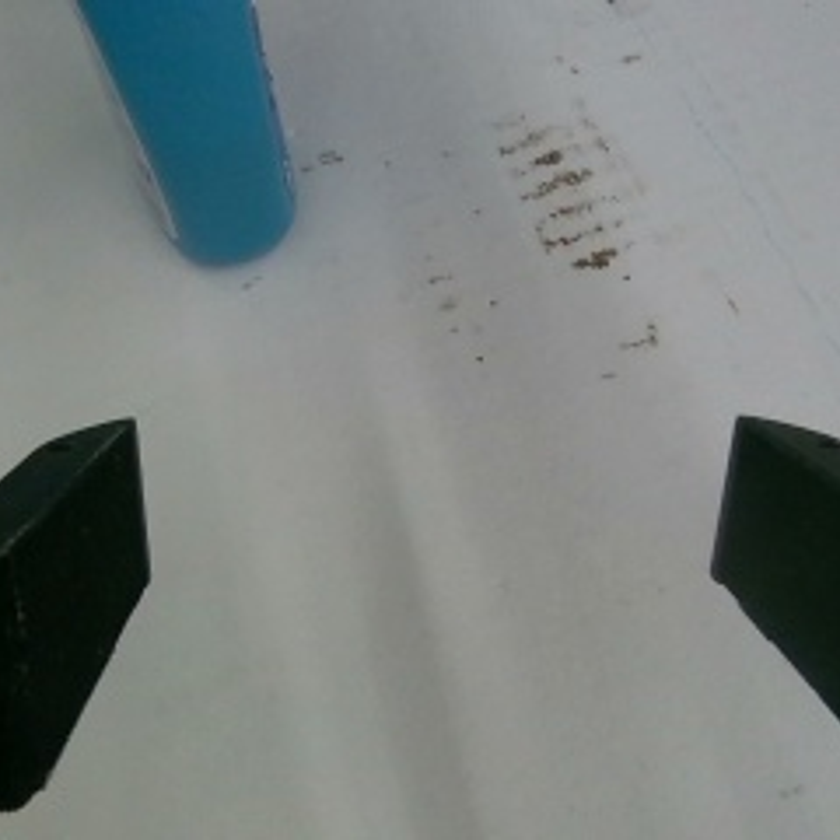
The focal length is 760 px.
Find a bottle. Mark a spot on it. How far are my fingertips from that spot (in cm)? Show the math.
Where the fingertips would meet: at (423, 463), depth ≈ 11.2 cm
Bottle: at (176, 43), depth ≈ 18.4 cm
Forward = object depth − fingertip depth = 18.4 − 11.2 = 7.2 cm
Right of the fingertips ≈ -5.4 cm
Down from the fingertips ≈ -9.8 cm
Distance = √(forward² + right² + down²) = √(7.2² + (-5.4)² + (-9.8)²) = 13.3 cm
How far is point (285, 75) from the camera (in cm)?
29.7
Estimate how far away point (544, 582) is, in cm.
22.2
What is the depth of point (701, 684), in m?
0.21
